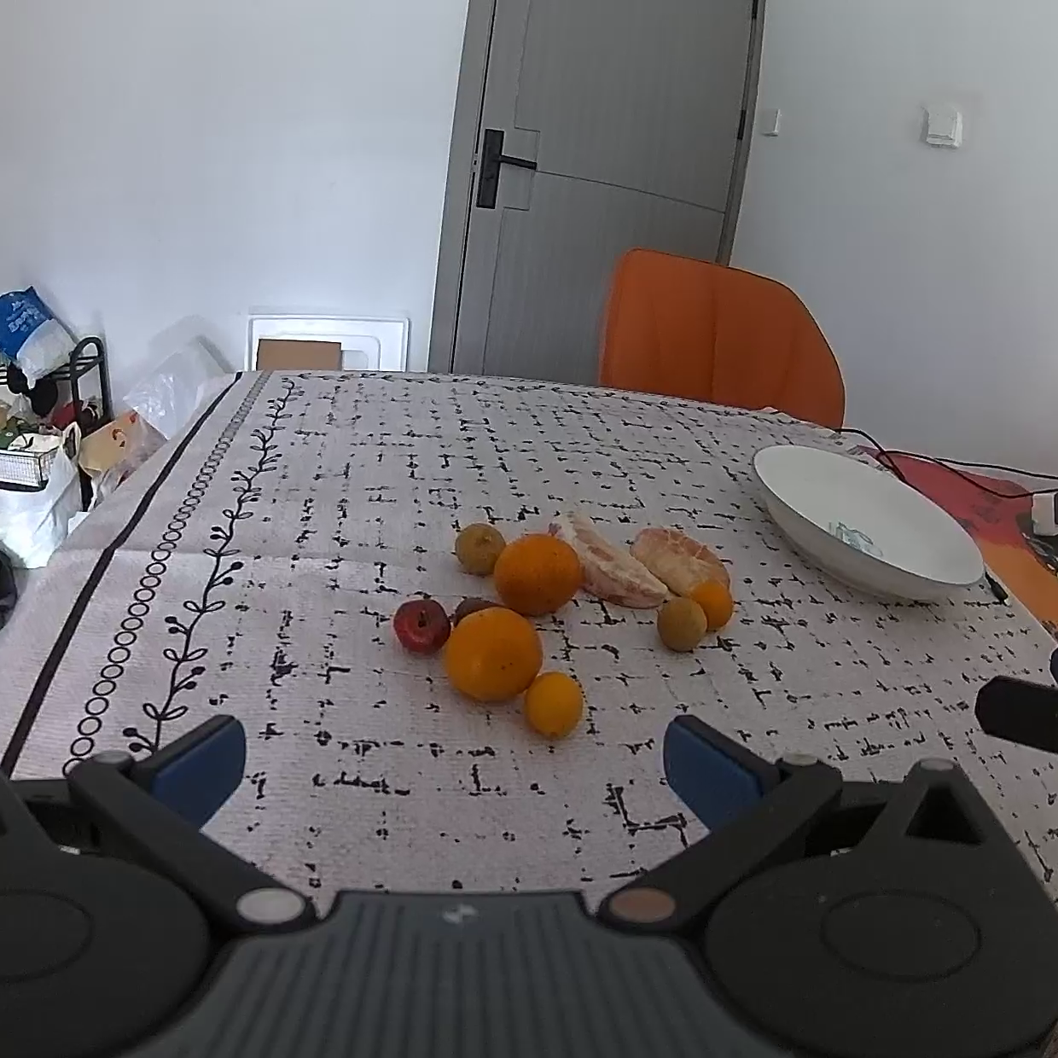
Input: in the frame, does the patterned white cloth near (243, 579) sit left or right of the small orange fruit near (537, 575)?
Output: Left
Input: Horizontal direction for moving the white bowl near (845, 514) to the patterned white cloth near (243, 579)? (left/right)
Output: Left
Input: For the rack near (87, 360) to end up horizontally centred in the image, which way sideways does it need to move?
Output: Right
